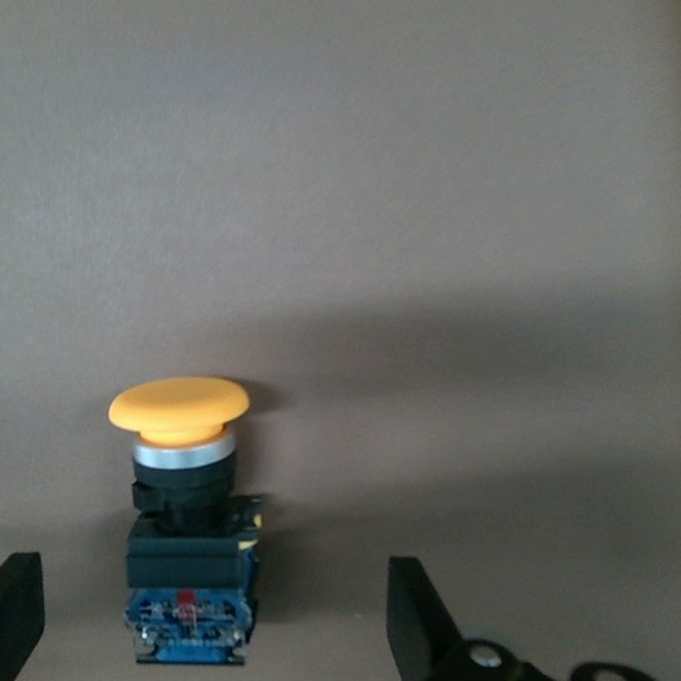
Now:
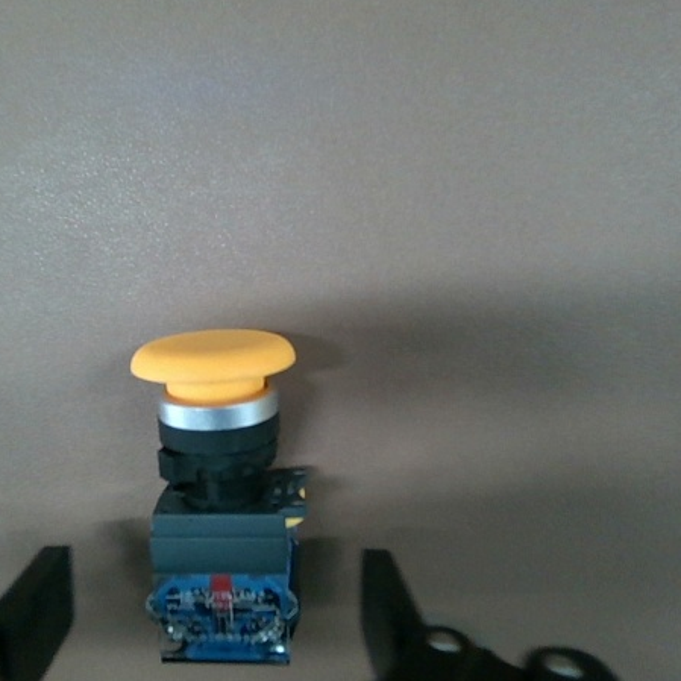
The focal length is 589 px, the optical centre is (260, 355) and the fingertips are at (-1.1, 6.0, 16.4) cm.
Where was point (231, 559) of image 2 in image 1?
[194, 576]
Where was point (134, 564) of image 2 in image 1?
[116, 577]
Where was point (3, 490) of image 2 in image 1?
[2, 513]
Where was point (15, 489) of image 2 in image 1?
[13, 512]
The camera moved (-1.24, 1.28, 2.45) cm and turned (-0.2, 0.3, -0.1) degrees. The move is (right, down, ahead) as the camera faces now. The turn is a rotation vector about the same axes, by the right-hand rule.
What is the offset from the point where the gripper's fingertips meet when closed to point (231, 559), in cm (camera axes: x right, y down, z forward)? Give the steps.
In image 1: (194, 576)
Lens distortion: small
With the camera's turn undone = (194, 576) rotated by (0.2, -0.3, 0.1) degrees = (191, 574)
Disparity in x = 191 - 231 = -40 px
Pixels from centre = 191 - 260 = -69 px
Depth = (focal length × move right - pixels from centre × move ahead) / disparity = (589 × (-1.24) - (-69) × 2.45) / (-40) = (-730.36 - (-169.05)) / (-40) = -561.31 / (-40) = 14.0 cm
Right of the camera = (x - centre x) × depth / focal length = (231 - 260) × 14.0 / 589 = -0.7 cm
Down from the camera = (y - centre y) × depth / focal length = (559 - 355) × 14.0 / 589 = 4.8 cm
Offset = (right, down, depth) - fingertips = (-0.7, 4.8, 14.0) - (-1.1, 6.0, 16.4) = (0.4, -1.2, -2.4) cm
Would the fingertips close on that exact spot? maybe
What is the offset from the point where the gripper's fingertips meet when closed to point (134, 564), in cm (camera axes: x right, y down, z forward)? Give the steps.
In image 1: (116, 577)
Lens distortion: small
With the camera's turn undone = (116, 577) rotated by (0.2, -0.3, 0.1) degrees = (113, 575)
Disparity in x = 113 - 134 = -21 px
Pixels from centre = 113 - 260 = -147 px
Depth = (focal length × move right - pixels from centre × move ahead) / disparity = (589 × (-1.24) - (-147) × 2.45) / (-21) = (-730.36 - (-360.15)) / (-21) = -370.21 / (-21) = 17.6 cm
Right of the camera = (x - centre x) × depth / focal length = (134 - 260) × 17.6 / 589 = -3.8 cm
Down from the camera = (y - centre y) × depth / focal length = (564 - 355) × 17.6 / 589 = 6.2 cm
Offset = (right, down, depth) - fingertips = (-3.8, 6.2, 17.6) - (-1.1, 6.0, 16.4) = (-2.7, 0.2, 1.2) cm
Would the fingertips close on that exact spot? maybe
